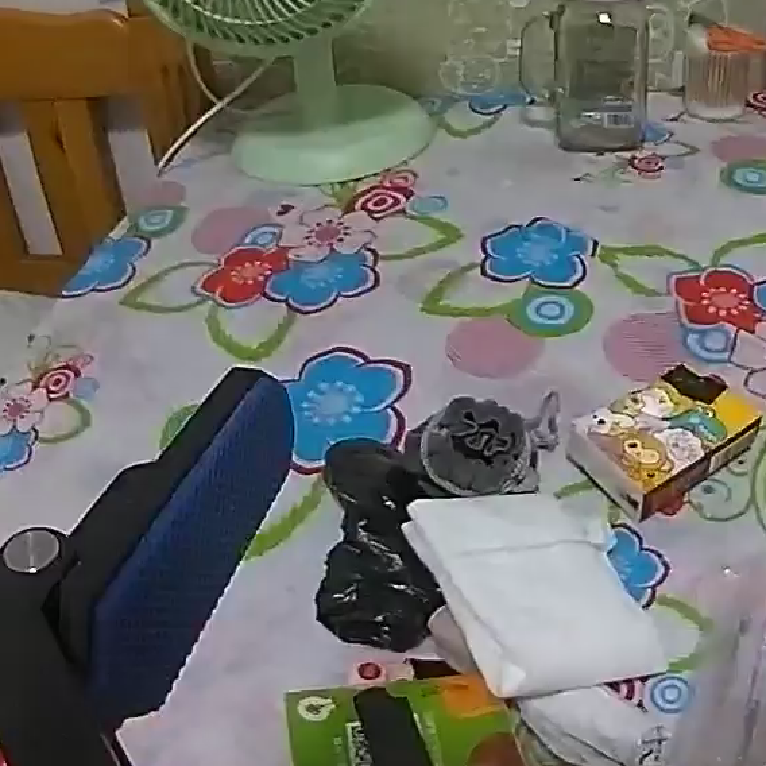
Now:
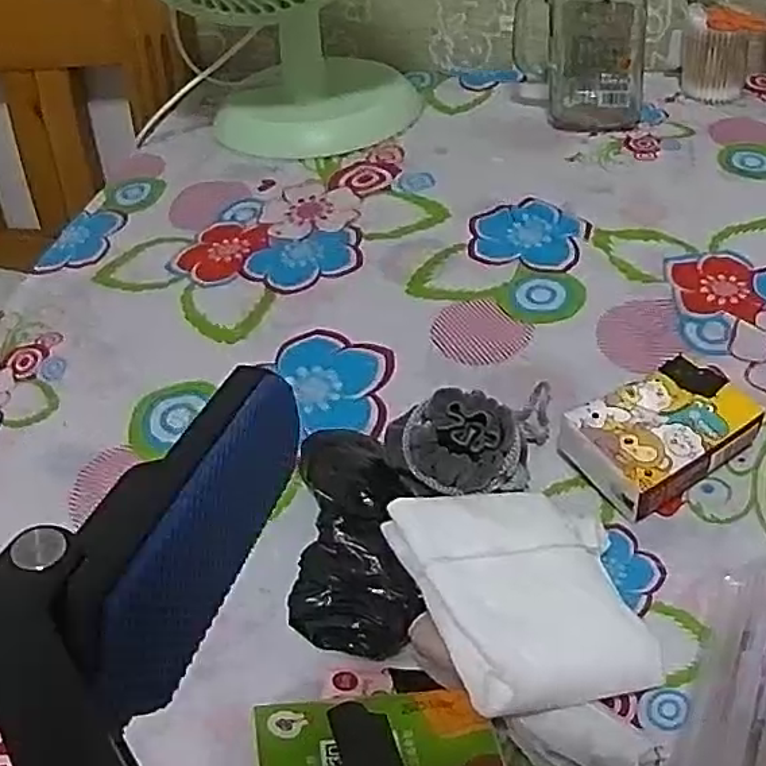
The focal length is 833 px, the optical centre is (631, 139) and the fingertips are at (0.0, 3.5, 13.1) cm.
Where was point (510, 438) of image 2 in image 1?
[521, 444]
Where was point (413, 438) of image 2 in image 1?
[431, 445]
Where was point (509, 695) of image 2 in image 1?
[521, 677]
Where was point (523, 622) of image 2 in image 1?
[536, 612]
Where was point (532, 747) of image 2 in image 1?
[543, 728]
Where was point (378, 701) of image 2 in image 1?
[400, 687]
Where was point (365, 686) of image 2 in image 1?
[388, 675]
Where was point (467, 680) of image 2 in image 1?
[482, 665]
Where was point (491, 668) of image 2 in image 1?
[505, 653]
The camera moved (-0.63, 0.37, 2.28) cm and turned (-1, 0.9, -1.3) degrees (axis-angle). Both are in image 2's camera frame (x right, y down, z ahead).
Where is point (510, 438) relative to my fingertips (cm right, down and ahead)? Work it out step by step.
In image 1: (521, 444)
Lens distortion: too large to triangulate
Depth by eye: about 28.8 cm
Right of the camera: about -4.4 cm
Down from the camera: about 10.9 cm
Offset = (right, down, depth) - fingertips = (-4.4, 10.9, 28.8) - (0.0, 3.5, 13.1) = (-4.4, 7.4, 15.7) cm
Between the fingers? no
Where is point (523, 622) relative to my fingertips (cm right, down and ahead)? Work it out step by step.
In image 1: (536, 612)
Lens distortion: large, but it mostly cancels out here
Without the rotation = (536, 612) rotated by (1, -0.9, 1.3) degrees = (513, 591)
Parallax in y = 591 - 622 = -31 px
Pixels from centre = 591 - 139 = 452 px
Depth = (focal length * move down - pixels from centre * move ahead) / parallax = (833 * 0.37 - 452 * 2.28) / (-31) = (308.21 - 1030.56) / (-31) = -722.35 / (-31) = 23.3 cm
Right of the camera: about -3.5 cm
Down from the camera: about 15.5 cm
Offset = (right, down, depth) - fingertips = (-3.5, 15.5, 23.3) - (0.0, 3.5, 13.1) = (-3.5, 12.0, 10.2) cm
Between the fingers? no
